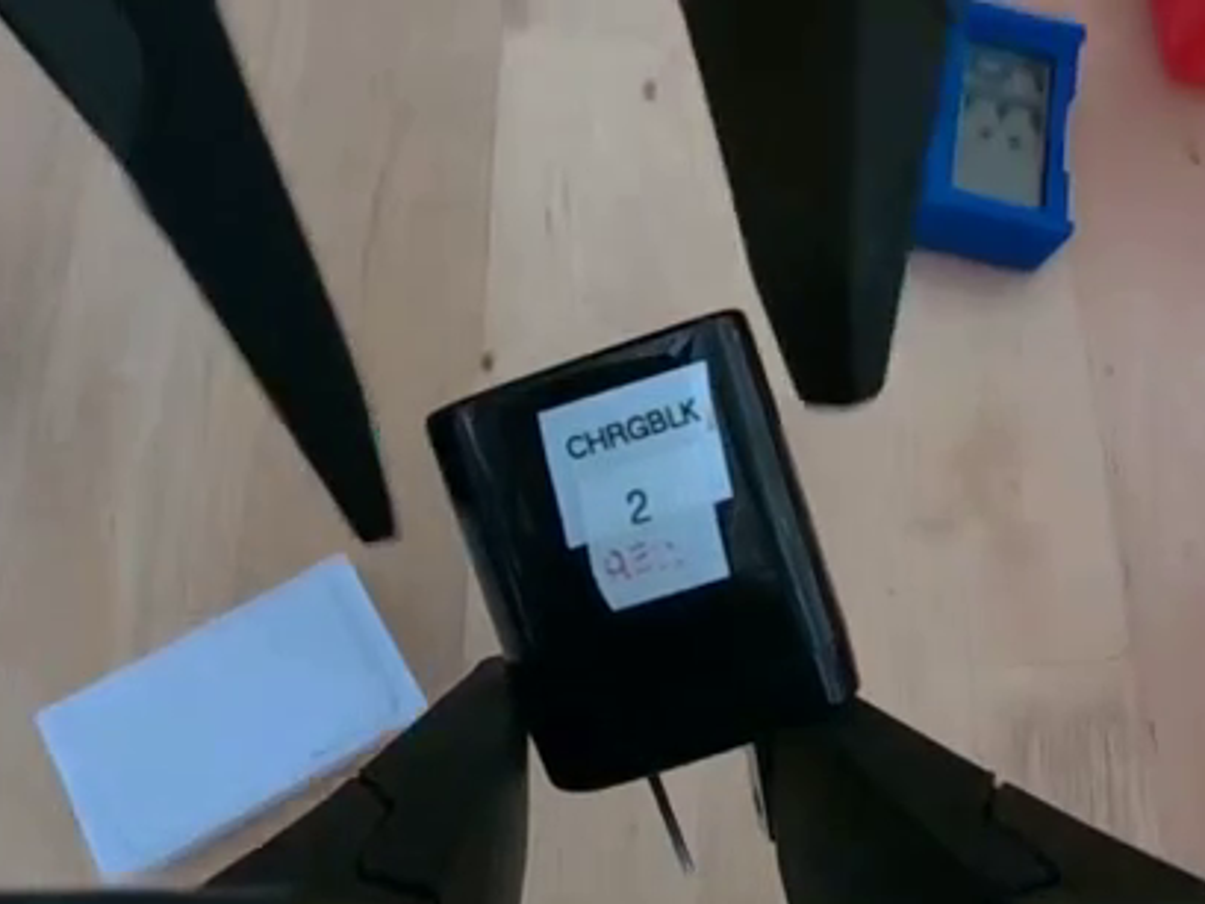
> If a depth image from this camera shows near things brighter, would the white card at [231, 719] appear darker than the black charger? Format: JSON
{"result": "yes"}
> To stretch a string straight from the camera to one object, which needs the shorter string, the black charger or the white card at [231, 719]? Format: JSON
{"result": "the black charger"}
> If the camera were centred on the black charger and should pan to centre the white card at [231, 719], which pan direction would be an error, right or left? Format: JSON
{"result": "right"}
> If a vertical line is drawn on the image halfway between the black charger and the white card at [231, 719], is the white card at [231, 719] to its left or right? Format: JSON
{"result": "left"}
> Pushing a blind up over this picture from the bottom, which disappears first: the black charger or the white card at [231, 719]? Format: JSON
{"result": "the white card"}
